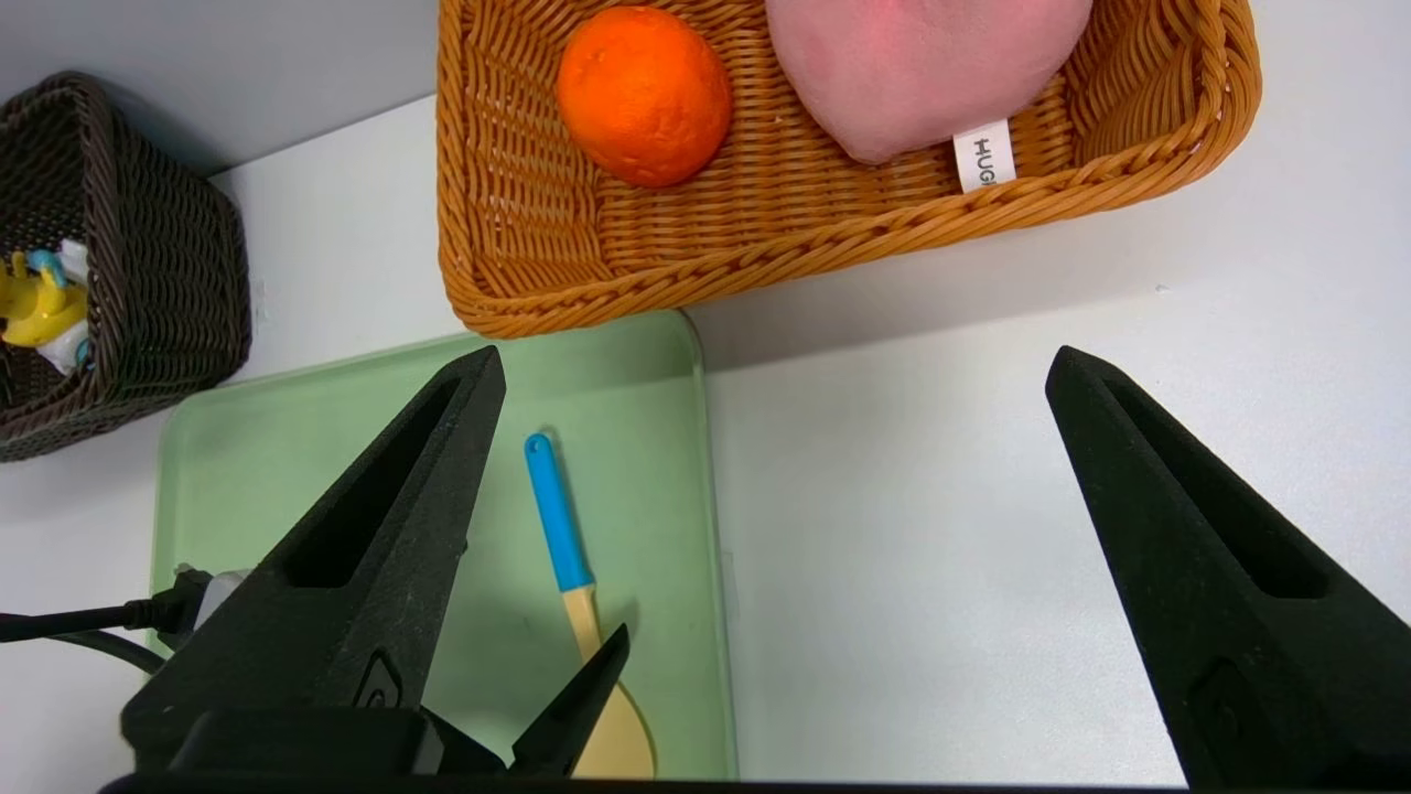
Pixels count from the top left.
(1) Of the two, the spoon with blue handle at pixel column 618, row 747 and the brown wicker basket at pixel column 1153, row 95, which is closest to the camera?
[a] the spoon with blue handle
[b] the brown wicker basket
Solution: b
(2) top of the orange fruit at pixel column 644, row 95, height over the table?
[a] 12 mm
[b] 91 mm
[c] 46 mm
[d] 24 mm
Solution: b
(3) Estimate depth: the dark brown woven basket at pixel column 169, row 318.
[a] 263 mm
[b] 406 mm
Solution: b
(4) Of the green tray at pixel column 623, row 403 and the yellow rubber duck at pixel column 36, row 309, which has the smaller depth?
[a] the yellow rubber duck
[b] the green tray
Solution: b
